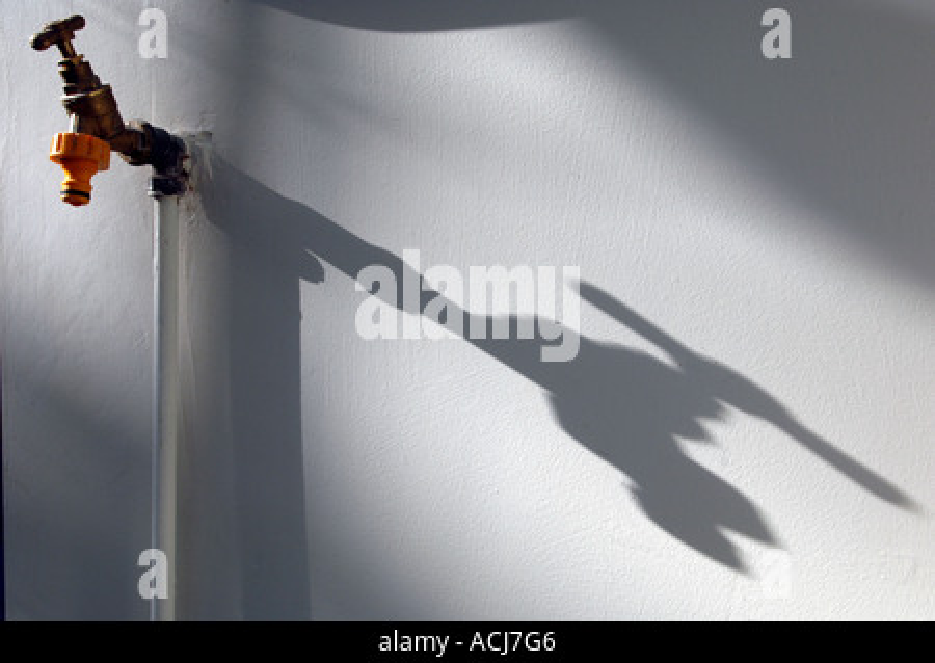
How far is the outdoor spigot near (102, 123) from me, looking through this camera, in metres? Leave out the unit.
0.713

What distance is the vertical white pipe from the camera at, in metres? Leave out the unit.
0.761

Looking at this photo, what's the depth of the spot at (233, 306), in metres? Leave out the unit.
0.767

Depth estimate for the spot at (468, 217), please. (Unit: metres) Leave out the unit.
0.733

